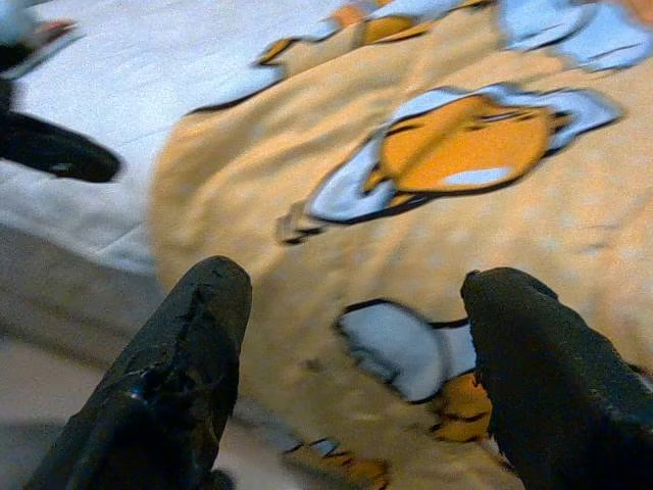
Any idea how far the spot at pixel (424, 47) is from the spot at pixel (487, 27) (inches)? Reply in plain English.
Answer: The segment joining the spot at pixel (424, 47) and the spot at pixel (487, 27) has a length of 3.5in.
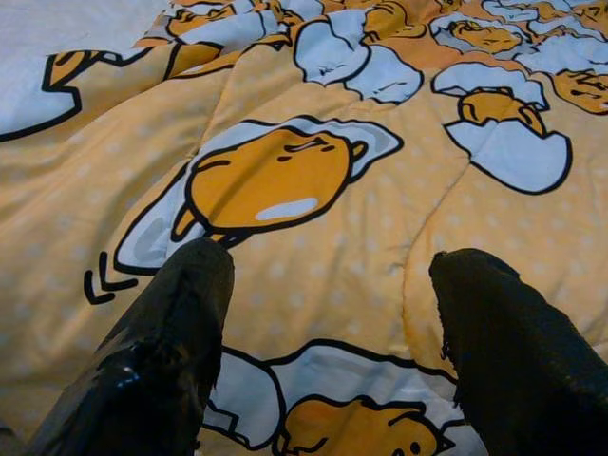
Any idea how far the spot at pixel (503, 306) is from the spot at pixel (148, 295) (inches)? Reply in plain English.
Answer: The segment joining the spot at pixel (503, 306) and the spot at pixel (148, 295) has a length of 2.7in.
